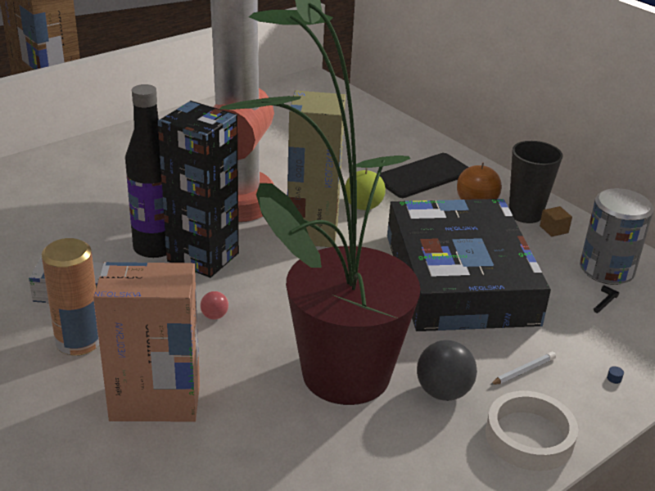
Along the viewing direction, how far away is the pencil at (524, 368)? Round it.
1.08 metres.
For my depth test, please say which of the ball at (446, 370) and the cup at (532, 178) is the farther object.
The cup.
For the log: distance between pixel (547, 398) and the ball at (446, 370)? Round it.
0.12 metres.
Tell me if the hex key at (607, 299) is farther away than pixel (262, 155). Return a boolean.
False
